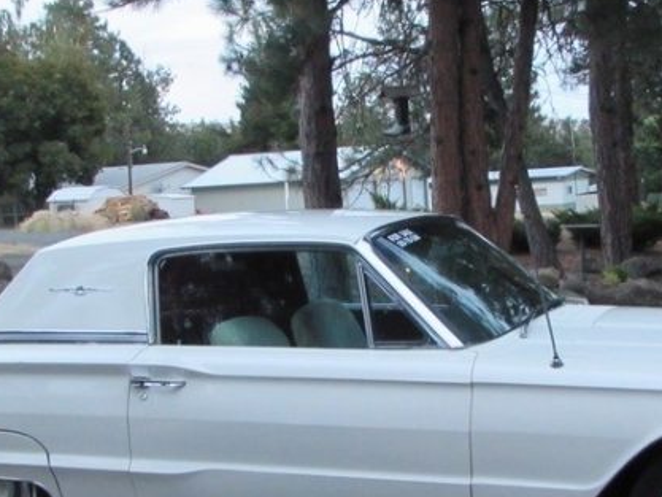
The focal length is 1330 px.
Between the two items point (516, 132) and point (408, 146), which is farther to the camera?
point (408, 146)

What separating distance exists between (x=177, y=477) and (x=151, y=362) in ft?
1.50

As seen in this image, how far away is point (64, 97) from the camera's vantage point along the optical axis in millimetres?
57383

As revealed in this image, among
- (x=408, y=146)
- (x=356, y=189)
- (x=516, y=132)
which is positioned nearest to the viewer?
(x=516, y=132)

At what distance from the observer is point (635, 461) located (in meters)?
4.54

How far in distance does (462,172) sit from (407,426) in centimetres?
744

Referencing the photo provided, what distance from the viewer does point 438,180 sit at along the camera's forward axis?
39.3 ft

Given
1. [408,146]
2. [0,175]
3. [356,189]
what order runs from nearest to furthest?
[408,146]
[356,189]
[0,175]

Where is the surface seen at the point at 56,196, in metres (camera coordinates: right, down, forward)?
(-11.51, -2.17, 56.23)

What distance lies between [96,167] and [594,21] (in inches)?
2015

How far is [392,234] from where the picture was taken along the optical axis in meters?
5.41

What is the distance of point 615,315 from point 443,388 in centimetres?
118

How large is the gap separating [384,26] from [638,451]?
968 centimetres

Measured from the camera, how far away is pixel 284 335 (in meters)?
5.29

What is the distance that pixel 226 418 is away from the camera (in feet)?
16.5

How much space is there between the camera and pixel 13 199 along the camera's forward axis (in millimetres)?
58730

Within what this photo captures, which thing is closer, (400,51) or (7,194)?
(400,51)

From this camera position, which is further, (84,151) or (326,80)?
(84,151)

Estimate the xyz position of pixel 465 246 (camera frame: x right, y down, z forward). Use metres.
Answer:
(0.59, -0.01, 5.79)

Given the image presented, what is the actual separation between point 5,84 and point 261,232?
53.1 meters

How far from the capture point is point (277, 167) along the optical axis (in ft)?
56.3

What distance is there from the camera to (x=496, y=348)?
4880mm

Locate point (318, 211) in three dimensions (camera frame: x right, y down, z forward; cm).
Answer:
(-6, -16, 595)
